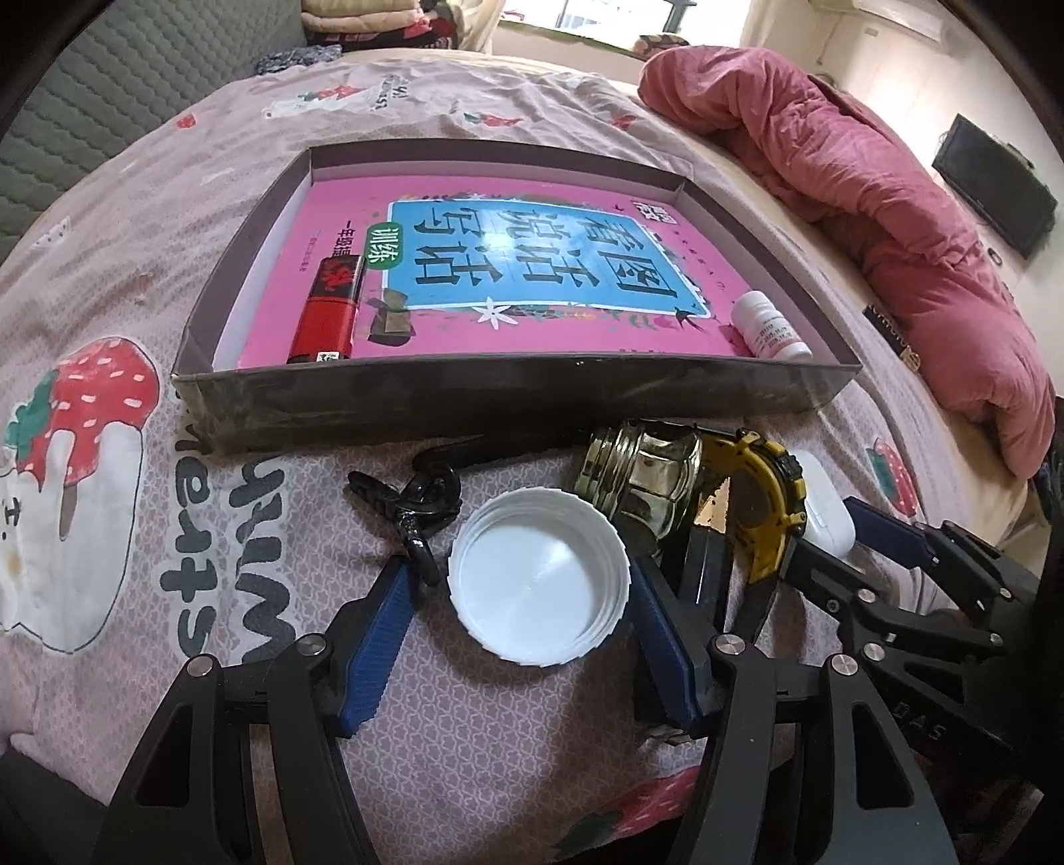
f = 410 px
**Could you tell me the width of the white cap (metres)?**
0.049 metres

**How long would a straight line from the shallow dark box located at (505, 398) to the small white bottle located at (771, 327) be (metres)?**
0.143 metres

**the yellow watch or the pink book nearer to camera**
the yellow watch

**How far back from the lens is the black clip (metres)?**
0.114 metres

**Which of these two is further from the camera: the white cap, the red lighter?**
the red lighter

